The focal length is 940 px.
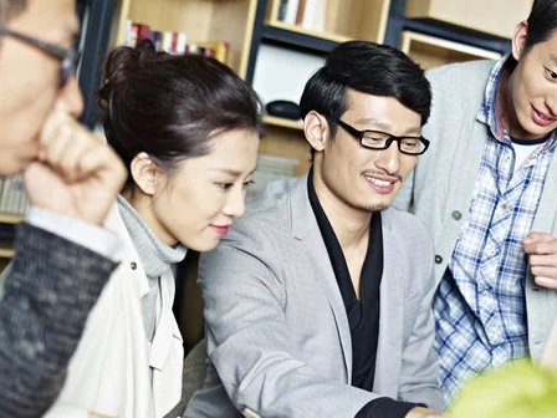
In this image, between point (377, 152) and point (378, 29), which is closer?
point (377, 152)

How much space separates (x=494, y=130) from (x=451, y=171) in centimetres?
15

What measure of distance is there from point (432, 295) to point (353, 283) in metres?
0.24

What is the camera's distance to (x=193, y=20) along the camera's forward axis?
4036 millimetres

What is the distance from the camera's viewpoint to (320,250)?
2021 mm

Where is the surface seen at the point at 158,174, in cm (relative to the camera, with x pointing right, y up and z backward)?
(-23, 7, -182)

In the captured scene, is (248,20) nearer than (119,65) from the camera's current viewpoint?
No

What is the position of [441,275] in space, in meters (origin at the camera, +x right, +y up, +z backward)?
(0.41, -0.17, -2.34)

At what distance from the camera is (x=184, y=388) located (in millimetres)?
2138

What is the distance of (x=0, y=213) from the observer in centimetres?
355

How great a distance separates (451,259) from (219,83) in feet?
2.95

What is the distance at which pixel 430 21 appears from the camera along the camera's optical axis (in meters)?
4.17

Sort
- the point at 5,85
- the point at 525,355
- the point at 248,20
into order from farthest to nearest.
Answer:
the point at 248,20, the point at 525,355, the point at 5,85

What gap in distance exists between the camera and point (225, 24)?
395 cm

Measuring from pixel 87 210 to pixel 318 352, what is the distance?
0.94 m

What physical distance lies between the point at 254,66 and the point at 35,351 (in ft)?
9.54

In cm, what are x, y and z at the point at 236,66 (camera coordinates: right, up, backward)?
(-17, 58, -380)

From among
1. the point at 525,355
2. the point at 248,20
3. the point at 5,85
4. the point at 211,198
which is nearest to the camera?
the point at 5,85

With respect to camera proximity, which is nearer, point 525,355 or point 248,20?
point 525,355

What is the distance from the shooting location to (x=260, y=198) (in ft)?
7.08

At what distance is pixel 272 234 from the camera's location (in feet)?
6.51

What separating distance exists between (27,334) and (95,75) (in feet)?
8.49

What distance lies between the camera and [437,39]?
166 inches
